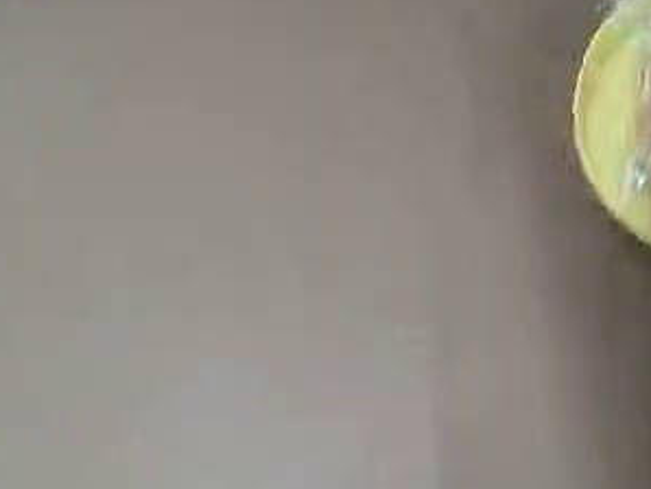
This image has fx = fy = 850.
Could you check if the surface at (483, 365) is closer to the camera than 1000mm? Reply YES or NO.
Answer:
YES.
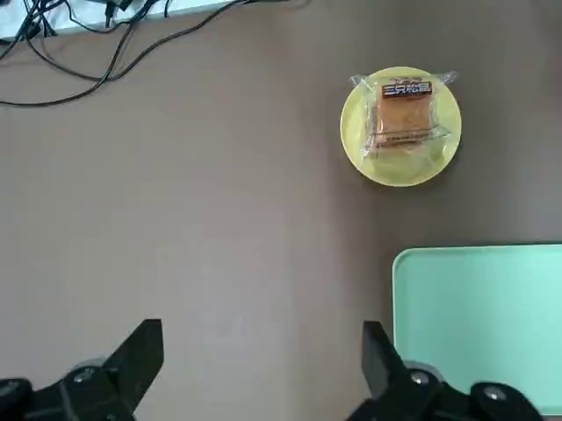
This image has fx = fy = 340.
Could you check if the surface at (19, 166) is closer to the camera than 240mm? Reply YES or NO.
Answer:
NO.
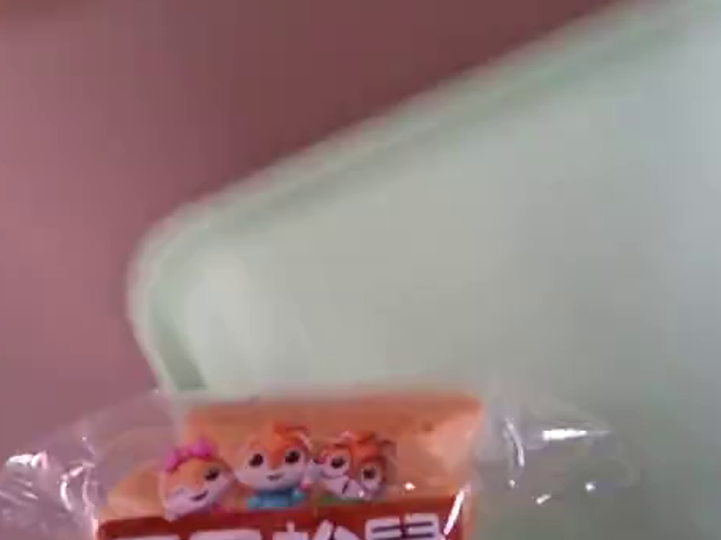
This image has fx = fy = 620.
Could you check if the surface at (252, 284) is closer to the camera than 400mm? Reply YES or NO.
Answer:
YES.
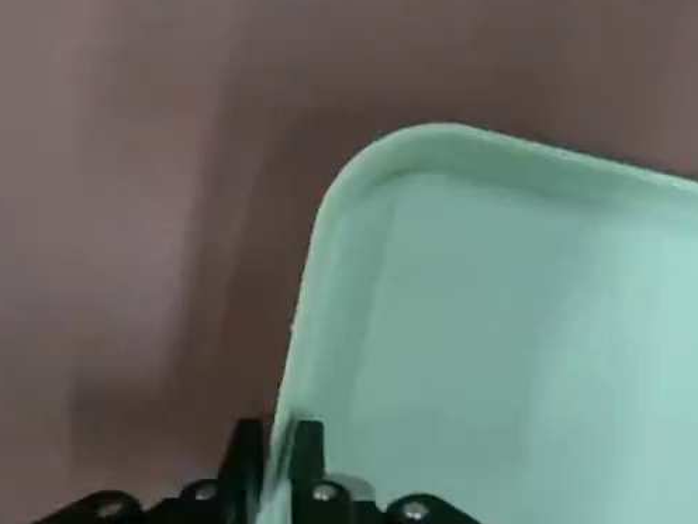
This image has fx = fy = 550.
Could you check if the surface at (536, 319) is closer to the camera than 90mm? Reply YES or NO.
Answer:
NO.
